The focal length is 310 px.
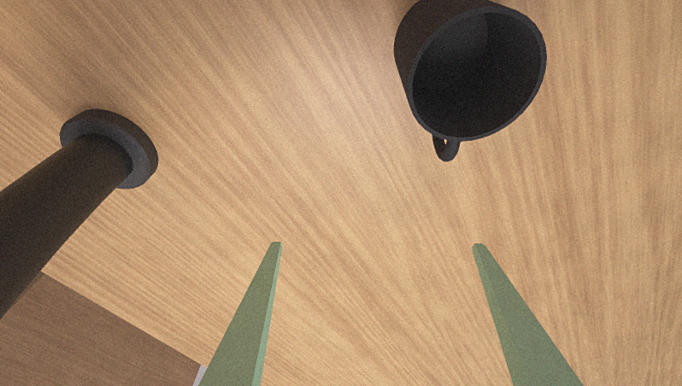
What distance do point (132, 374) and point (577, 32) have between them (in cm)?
138.9

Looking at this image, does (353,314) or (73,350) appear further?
(73,350)

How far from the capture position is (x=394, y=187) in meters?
0.359

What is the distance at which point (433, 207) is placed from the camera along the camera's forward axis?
374mm

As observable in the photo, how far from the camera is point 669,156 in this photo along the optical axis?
0.318 m

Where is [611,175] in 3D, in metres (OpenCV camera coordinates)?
(0.293, -0.019, 0.335)

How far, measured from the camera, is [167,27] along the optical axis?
0.874 ft

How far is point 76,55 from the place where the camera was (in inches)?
11.19

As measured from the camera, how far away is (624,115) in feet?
0.966

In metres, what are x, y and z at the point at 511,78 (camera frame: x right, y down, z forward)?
(0.118, -0.079, 0.214)

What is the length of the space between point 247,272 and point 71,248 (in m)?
0.257

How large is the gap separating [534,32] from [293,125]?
215 mm

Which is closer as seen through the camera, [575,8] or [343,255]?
[575,8]

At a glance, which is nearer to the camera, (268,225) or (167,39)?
(167,39)

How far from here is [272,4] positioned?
0.252m

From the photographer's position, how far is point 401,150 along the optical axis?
1.079ft

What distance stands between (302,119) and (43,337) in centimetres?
108.2
